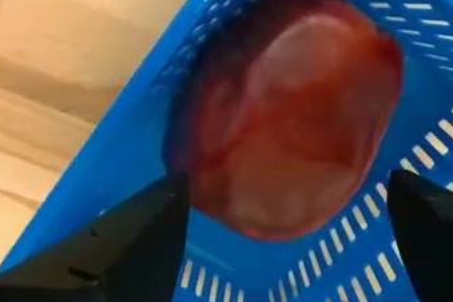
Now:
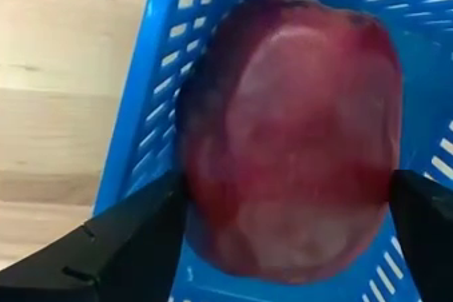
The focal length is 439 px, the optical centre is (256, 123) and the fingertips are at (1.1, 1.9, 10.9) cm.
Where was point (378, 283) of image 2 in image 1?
[307, 264]
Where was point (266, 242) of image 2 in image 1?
[241, 191]
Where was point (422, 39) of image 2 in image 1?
[418, 67]
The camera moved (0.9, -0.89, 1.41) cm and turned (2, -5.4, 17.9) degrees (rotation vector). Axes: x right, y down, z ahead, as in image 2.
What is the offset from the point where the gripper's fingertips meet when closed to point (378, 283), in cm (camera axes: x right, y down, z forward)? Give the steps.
Match in image 1: (307, 264)
Lens distortion: small
With the camera's turn undone = (307, 264) rotated by (-2, 5.4, -17.9) degrees = (395, 254)
Parallax in y = 254 - 283 = -29 px
Pixels from centre = 254 - 123 = 131 px
Depth = (focal length * move down - pixels from centre * move ahead) / parallax = (439 * (-0.89) - 131 * 1.41) / (-29) = (-390.71 - 184.71) / (-29) = -575.42 / (-29) = 19.8 cm
Right of the camera = (x - centre x) * depth / focal length = (378 - 256) * 19.8 / 439 = 5.5 cm
Down from the camera = (y - centre y) * depth / focal length = (283 - 123) * 19.8 / 439 = 7.2 cm
Offset = (right, down, depth) - fingertips = (5.5, 7.2, 19.8) - (1.1, 1.9, 10.9) = (4.4, 5.3, 8.9) cm
Between the fingers? no
